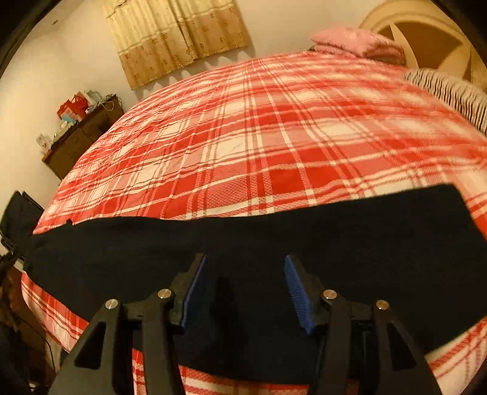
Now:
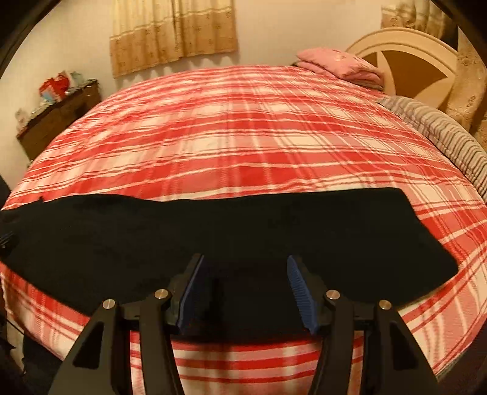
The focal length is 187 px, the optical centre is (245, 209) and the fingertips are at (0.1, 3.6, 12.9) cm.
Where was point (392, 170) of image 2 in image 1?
[438, 157]
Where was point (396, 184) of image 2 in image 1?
[446, 177]
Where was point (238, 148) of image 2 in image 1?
[267, 147]
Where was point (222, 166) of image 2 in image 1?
[251, 172]
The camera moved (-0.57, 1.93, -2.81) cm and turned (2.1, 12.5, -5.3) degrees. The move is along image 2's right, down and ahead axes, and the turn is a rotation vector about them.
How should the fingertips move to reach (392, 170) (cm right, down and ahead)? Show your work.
Match in image 1: (438, 157)
Lens distortion: too large to triangulate
Estimated depth ≈ 21.1 cm
Right of the camera ≈ 22.0 cm
Down from the camera ≈ -5.7 cm
Offset = (right, down, depth) - fingertips = (22.0, -5.7, 21.1) - (0.1, 3.6, 12.9) = (21.9, -9.3, 8.2) cm
Between the fingers? no
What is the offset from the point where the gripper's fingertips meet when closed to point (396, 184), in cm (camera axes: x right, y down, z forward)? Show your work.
Match in image 1: (446, 177)
Lens distortion: too large to triangulate
Estimated depth ≈ 18.7 cm
Right of the camera ≈ 20.1 cm
Down from the camera ≈ -3.2 cm
Offset = (right, down, depth) - fingertips = (20.1, -3.2, 18.7) - (0.1, 3.6, 12.9) = (20.0, -6.8, 5.8) cm
Between the fingers? no
